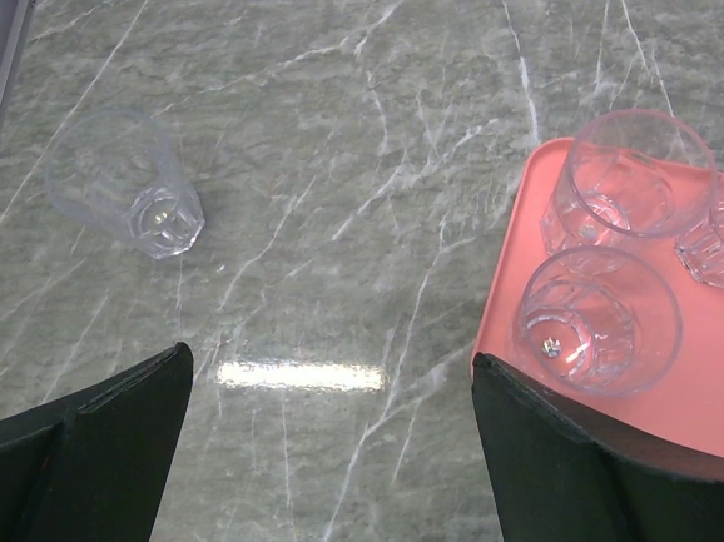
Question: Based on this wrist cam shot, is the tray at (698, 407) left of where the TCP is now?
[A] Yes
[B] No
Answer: B

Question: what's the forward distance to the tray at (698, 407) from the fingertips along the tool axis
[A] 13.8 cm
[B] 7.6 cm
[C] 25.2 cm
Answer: B

